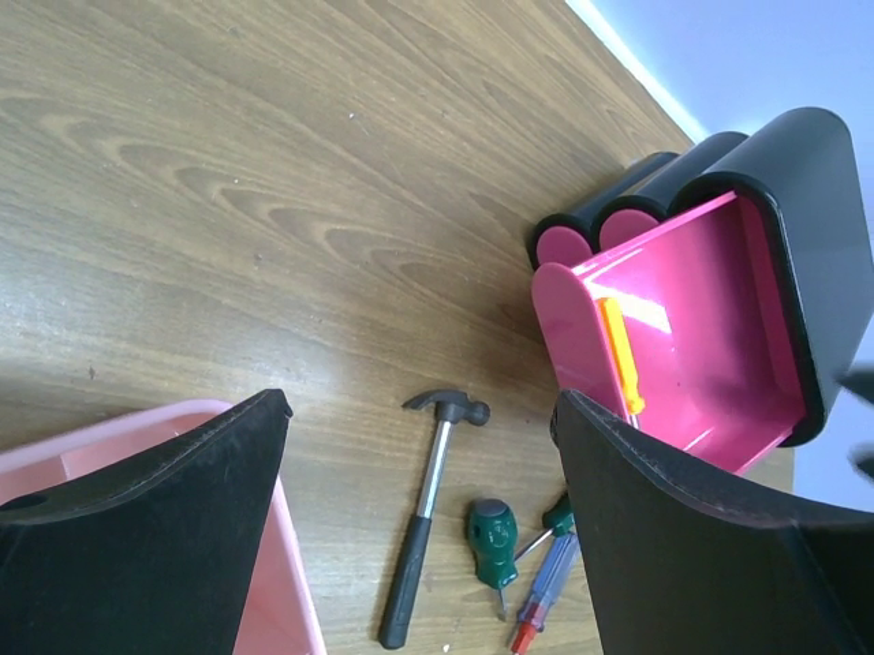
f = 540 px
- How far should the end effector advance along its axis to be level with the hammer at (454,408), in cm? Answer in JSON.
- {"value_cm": 11.1}
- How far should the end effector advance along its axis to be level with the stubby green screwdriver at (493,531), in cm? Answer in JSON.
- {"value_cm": 4.8}
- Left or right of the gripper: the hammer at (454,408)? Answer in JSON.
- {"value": "right"}
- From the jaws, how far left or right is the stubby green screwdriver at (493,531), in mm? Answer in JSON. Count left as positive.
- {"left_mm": -43}
